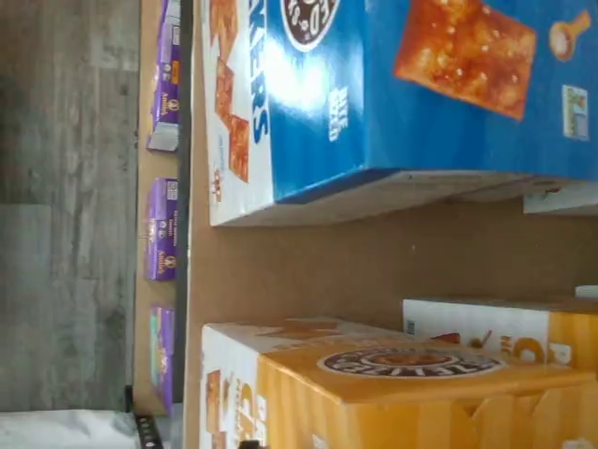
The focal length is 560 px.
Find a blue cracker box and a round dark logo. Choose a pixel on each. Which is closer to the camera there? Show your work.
Blue cracker box: pixel (351, 108), depth ≈ 13.8 cm
Round dark logo: pixel (378, 362), depth ≈ 16.4 cm
Depths: 13.8 < 16.4
Answer: blue cracker box
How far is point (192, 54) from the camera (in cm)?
35.2
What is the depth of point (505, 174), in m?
0.14
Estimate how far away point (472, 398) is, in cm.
12.6
